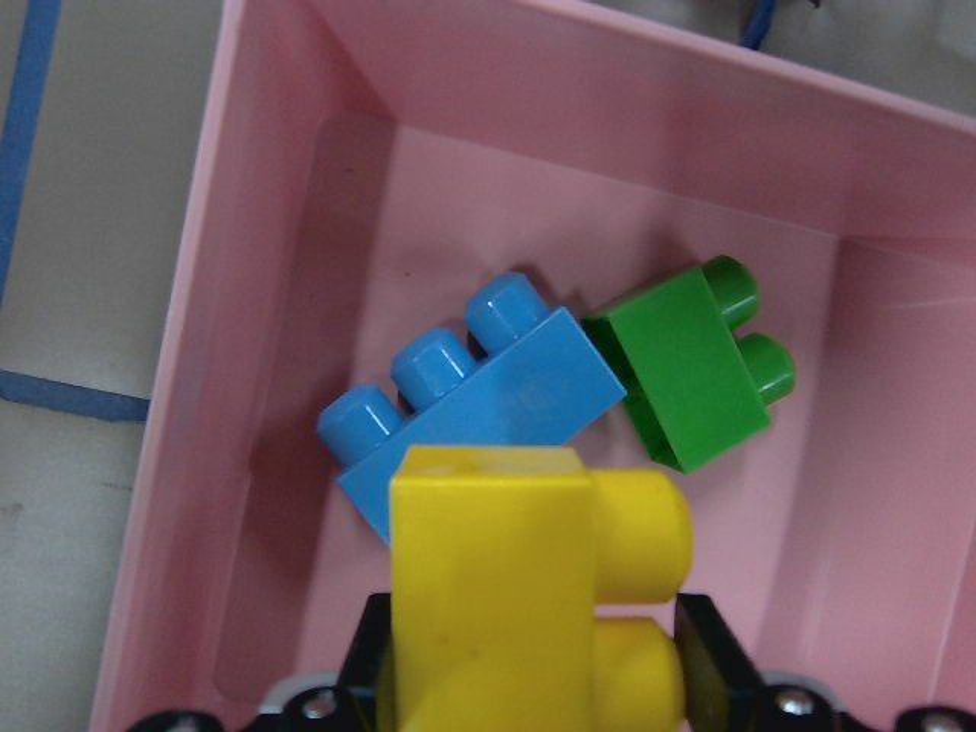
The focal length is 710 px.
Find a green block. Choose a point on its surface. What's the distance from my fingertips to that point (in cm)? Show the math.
Where the fingertips would meet: pixel (546, 622), depth ≈ 16.0 cm
Green block: pixel (703, 388), depth ≈ 24.7 cm
Ahead = object depth - fingertip depth = 24.7 - 16.0 = 8.7 cm
Right of the fingertips ≈ 6.2 cm
Down from the fingertips ≈ -5.1 cm
Total distance = √(ahead² + right² + down²) = √(8.7² + 6.2² + (-5.1)²) = 11.8 cm
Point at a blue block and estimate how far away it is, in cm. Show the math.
Pixel: (543, 382)
Opposite edges: (351, 497), (578, 324)
Size in the image = √((578 - 351)² + (497 - 324)²) = 285 px
True size ≈ 9.5 cm
Distance = focal length × true size / size in the image = 710 × 9.5 / 285 = 23.7 cm
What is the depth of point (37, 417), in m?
0.251
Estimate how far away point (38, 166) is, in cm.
24.5
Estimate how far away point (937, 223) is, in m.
0.255
